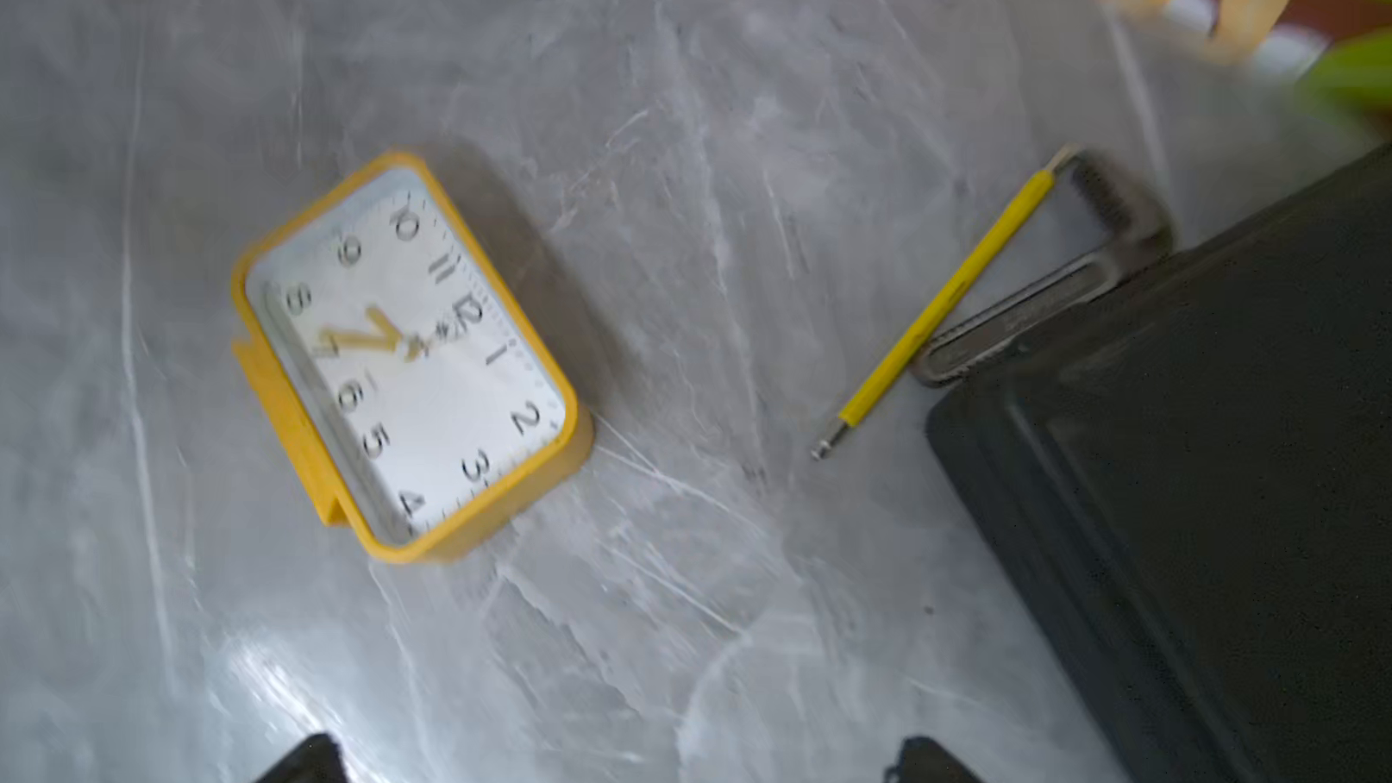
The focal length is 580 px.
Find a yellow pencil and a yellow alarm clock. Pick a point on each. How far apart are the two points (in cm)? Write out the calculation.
Yellow pencil: pixel (1040, 185), depth ~ 25.8 cm
Yellow alarm clock: pixel (419, 401), depth ~ 24.1 cm
Gap in the image plane ~ 28.4 cm
Depth gap = 25.8 - 24.1 = 1.7 cm
Straight-line distance = sqrt(gap in the image plane**2 + depth gap**2) = sqrt(28.4**2 + 1.7**2) = 28.5 cm
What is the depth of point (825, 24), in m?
0.291
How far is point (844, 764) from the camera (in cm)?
23.0
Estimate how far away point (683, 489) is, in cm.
25.4
